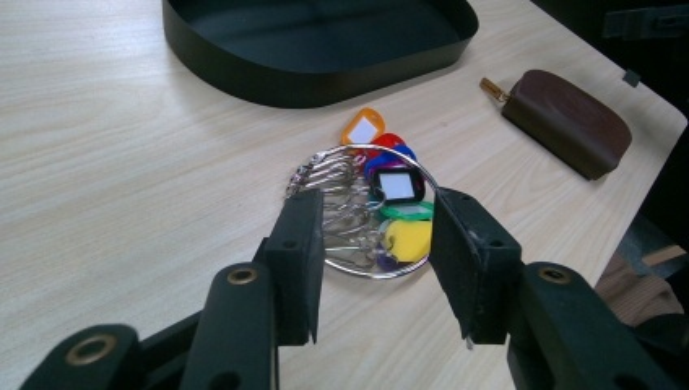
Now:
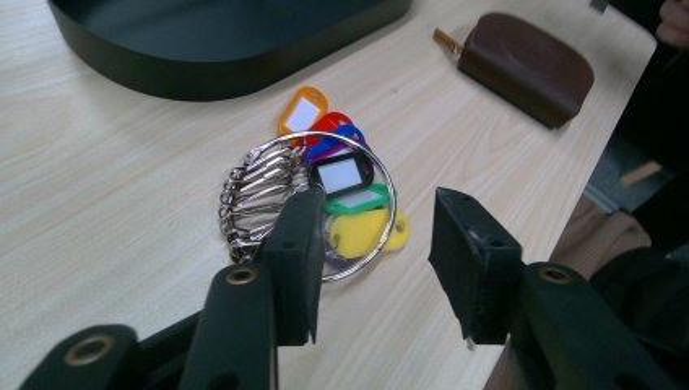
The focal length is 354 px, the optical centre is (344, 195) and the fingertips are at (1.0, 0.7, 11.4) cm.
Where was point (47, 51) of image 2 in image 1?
[153, 49]
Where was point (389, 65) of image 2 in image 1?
[440, 102]
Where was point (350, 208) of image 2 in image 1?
[405, 215]
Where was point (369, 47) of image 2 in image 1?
[423, 85]
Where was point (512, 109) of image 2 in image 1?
[551, 157]
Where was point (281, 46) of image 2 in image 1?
[347, 69]
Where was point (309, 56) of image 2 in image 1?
[373, 82]
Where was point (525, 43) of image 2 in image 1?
[567, 98]
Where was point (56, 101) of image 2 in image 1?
[154, 89]
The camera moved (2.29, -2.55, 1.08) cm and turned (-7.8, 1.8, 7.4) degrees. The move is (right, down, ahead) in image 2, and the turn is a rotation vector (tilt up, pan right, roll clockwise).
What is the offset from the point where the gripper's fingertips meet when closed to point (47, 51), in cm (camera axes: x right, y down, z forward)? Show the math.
Match in image 1: (153, 49)
Lens distortion: small
With the camera's turn undone = (153, 49) rotated by (7.8, -1.8, -7.4) degrees = (103, 15)
Disparity in x = 103 − 47 = 56 px
Pixels from centre = 103 − 344 = -241 px
Depth = (focal length × move right − pixels from centre × move ahead) / disparity = (354 × 2.29 − (-241) × 1.08) / 56 = (810.66 − (-260.28)) / 56 = 1070.94 / 56 = 19.1 cm
Right of the camera ≈ -16.2 cm
Down from the camera ≈ -7.9 cm
From the fingertips = (right, down, depth) − fingertips = (-16.2, -7.9, 19.1) − (1.0, 0.7, 11.4) = (-17.2, -8.6, 7.7) cm
Between the fingers? no
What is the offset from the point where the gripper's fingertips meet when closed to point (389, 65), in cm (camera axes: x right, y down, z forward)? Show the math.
Match in image 1: (440, 102)
Lens distortion: small
With the camera's turn undone = (440, 102) rotated by (7.8, -1.8, -7.4) degrees = (416, 38)
Disparity in x = 416 − 389 = 27 px
Pixels from centre = 416 − 344 = 72 px
Depth = (focal length × move right − pixels from centre × move ahead) / disparity = (354 × 2.29 − 72 × 1.08) / 27 = (810.66 − 77.76) / 27 = 732.9 / 27 = 27.1 cm
Right of the camera = (x − centre x) × depth / focal length = (389 − 344) × 27.1 / 354 = 3.4 cm
Down from the camera = (y − centre y) × depth / focal length = (65 − 195) × 27.1 / 354 = -10.0 cm
From the fingertips = (right, down, depth) − fingertips = (3.4, -10.0, 27.1) − (1.0, 0.7, 11.4) = (2.4, -10.7, 15.7) cm
Between the fingers? no
